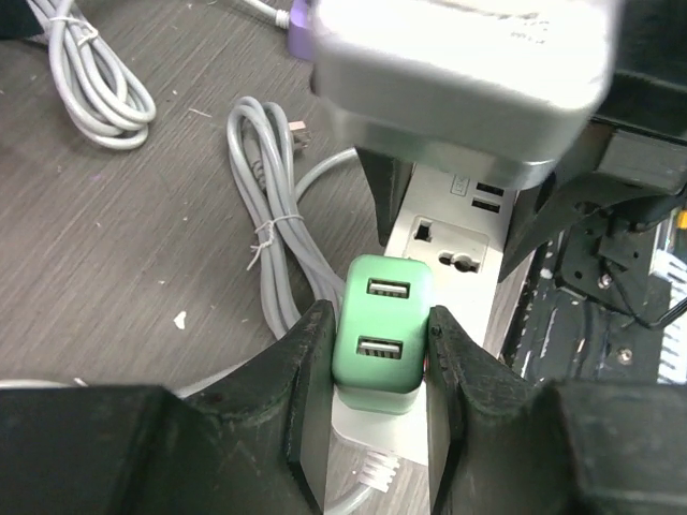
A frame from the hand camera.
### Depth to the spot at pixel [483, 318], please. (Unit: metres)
Its depth is about 0.184m.

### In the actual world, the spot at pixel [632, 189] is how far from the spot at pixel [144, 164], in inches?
Approximately 11.7in.

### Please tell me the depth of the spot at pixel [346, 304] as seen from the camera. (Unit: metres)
0.129m or so.

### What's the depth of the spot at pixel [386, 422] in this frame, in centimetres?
Estimated at 17.4cm.

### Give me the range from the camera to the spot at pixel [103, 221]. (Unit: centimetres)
Depth: 30.4cm.

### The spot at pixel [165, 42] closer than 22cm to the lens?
No.

